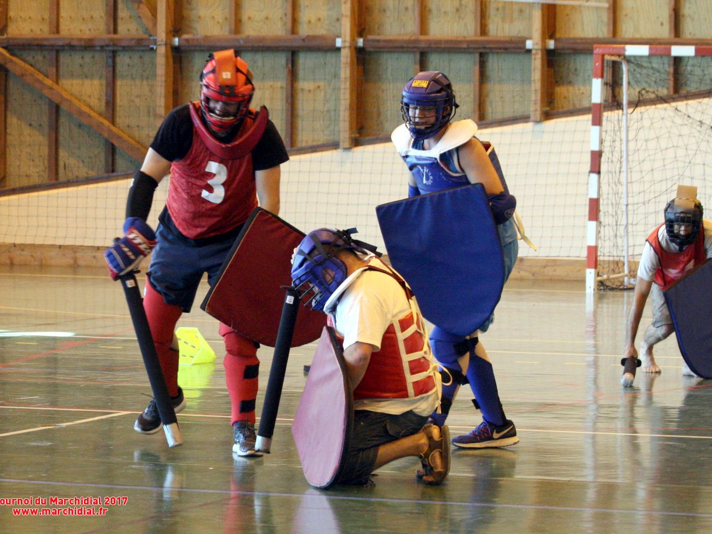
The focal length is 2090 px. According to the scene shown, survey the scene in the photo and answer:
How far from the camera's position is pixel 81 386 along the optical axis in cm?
1201

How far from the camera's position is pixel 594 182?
23.8 m

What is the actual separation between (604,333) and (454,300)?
862 centimetres

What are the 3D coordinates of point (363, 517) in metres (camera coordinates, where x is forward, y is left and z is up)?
(6.76, -0.02, -0.81)

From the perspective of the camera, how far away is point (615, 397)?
11.7m

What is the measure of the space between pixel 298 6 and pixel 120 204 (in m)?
3.97

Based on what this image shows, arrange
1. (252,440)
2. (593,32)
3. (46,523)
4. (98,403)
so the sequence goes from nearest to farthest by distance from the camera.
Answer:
1. (46,523)
2. (252,440)
3. (98,403)
4. (593,32)

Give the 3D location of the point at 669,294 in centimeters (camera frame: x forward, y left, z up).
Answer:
(1243, -186, -16)

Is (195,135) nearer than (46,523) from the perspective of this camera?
No

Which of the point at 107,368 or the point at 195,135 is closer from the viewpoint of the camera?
the point at 195,135

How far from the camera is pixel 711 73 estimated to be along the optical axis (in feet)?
87.2

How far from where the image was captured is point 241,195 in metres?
9.13

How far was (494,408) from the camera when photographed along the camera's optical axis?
30.1 ft

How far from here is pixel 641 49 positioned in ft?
78.5

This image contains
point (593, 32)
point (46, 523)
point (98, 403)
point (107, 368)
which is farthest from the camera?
point (593, 32)

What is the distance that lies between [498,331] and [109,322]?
3.51 metres

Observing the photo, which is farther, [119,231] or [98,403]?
[119,231]

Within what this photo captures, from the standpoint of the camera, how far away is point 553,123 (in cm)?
2780

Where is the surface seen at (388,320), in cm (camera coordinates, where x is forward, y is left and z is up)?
(745, -11, -19)

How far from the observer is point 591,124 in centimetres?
2601

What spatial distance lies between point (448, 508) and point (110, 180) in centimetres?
2443

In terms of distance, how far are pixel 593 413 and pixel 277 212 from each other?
2.46 meters

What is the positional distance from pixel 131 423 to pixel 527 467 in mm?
2373
